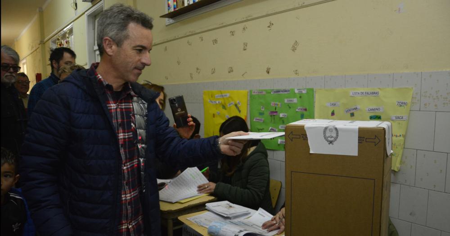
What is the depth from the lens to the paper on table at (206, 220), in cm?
175.9
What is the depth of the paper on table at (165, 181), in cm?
240.8
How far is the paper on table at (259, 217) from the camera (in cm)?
176.6
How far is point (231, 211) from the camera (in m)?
1.842
